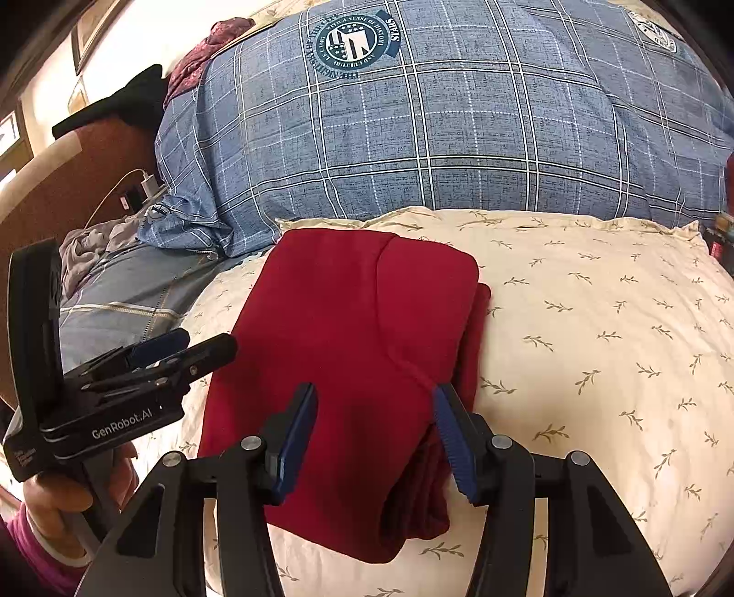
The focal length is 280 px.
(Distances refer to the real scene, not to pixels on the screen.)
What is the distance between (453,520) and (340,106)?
49.6 centimetres

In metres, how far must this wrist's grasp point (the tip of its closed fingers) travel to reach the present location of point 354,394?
0.022

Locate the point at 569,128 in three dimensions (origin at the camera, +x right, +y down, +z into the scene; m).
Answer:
(0.272, -0.255, 0.253)

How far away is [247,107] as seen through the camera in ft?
1.214

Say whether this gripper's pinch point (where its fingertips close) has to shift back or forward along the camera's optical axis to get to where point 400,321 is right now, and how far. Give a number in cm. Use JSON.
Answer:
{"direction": "forward", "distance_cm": 4.5}

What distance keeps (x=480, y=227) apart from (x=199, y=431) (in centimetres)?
40.2

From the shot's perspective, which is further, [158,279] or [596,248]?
[158,279]

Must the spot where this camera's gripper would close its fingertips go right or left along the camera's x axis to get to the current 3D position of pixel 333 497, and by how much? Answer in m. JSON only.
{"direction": "left", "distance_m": 0.020}

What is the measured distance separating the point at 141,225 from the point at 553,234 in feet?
2.310

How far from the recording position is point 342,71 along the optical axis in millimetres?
311

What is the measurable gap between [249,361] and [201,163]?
0.472m

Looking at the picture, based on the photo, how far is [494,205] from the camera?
1.185 feet

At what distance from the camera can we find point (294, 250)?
25.5cm

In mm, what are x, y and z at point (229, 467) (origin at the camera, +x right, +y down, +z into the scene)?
(-40, 43, 63)

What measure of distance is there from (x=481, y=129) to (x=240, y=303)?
15.89 inches

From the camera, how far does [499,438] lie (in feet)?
0.248

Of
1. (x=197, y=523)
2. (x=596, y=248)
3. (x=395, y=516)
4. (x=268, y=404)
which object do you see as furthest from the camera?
(x=596, y=248)

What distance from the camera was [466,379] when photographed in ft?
0.552

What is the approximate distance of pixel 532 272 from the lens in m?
0.252

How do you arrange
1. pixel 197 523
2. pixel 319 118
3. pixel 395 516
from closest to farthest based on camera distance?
pixel 197 523, pixel 395 516, pixel 319 118

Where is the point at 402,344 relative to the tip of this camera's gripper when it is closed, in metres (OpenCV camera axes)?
(0.016, -0.019, 0.033)

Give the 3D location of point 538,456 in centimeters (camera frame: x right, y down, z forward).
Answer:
(5.3, 4.6, 7.0)

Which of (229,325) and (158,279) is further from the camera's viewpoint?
(158,279)

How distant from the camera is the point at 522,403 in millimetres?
167

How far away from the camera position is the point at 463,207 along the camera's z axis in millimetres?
379

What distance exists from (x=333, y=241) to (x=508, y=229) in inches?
8.90

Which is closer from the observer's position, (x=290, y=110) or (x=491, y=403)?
(x=491, y=403)
